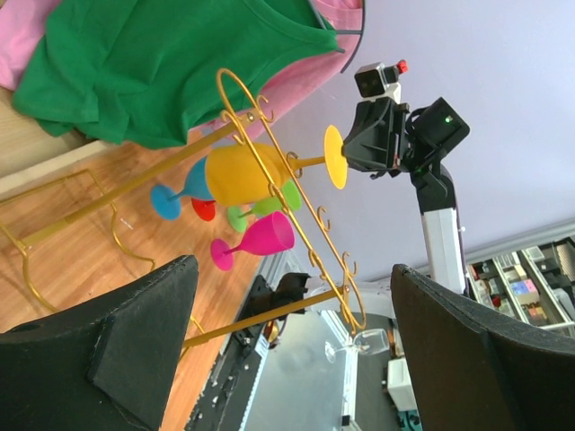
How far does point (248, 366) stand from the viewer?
726 millimetres

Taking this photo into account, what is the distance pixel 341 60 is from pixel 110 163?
438mm

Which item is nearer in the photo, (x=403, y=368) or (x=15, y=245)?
(x=15, y=245)

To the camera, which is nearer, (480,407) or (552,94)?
(480,407)

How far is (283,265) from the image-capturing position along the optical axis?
1025 mm

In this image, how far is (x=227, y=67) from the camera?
1.921 feet

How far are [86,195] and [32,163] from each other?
8.3 centimetres

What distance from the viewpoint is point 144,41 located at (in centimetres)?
55.2

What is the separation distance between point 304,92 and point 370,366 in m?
3.481

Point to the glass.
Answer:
[243, 175]

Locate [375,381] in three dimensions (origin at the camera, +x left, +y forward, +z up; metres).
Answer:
(-0.842, 3.542, -1.650)

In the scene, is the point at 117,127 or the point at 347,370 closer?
the point at 117,127

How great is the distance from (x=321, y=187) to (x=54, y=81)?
0.642 m

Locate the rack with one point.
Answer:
(296, 202)

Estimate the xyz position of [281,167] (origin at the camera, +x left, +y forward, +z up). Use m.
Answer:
(0.014, 0.427, 0.062)

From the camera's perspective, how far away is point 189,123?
0.631 meters

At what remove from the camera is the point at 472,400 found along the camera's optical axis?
7.8 centimetres

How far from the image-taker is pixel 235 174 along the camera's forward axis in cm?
43.7

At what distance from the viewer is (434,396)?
0.099 meters
